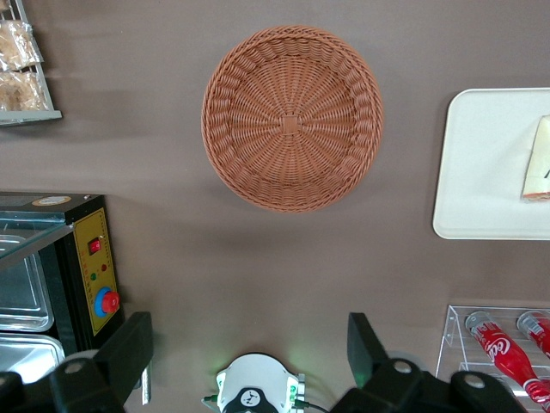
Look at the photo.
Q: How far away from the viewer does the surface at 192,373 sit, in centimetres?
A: 78.4
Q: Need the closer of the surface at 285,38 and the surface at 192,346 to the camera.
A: surface at 285,38
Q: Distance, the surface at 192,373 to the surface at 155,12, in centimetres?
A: 75.2
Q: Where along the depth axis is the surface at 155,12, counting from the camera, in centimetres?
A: 55.1
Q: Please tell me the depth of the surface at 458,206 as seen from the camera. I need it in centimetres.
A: 61.1
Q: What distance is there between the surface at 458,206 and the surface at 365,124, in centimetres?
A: 24.0
